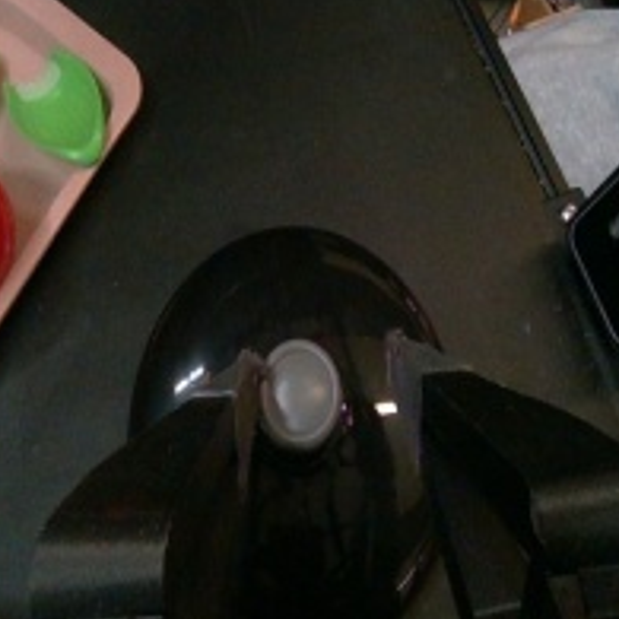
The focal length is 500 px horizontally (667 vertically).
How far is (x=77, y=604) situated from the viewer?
0.070m

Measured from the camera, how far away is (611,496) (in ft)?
0.237

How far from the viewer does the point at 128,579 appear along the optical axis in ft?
0.230

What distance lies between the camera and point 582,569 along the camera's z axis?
0.235 ft
